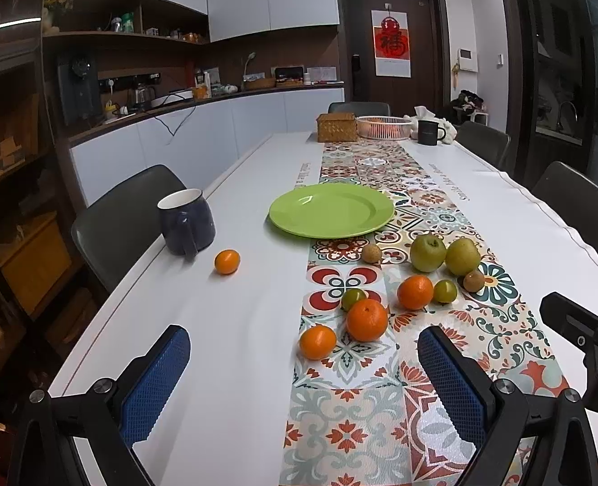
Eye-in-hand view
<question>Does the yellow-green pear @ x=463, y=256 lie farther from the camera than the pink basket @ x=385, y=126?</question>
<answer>nope</answer>
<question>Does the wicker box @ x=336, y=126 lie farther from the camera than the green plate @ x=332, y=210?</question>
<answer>yep</answer>
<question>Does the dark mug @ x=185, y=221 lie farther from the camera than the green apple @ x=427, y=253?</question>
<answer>yep</answer>
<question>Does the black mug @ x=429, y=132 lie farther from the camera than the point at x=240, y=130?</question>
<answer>nope</answer>
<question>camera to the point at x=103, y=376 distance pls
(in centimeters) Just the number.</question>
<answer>22.7</answer>
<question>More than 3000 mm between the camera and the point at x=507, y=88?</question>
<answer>nope</answer>
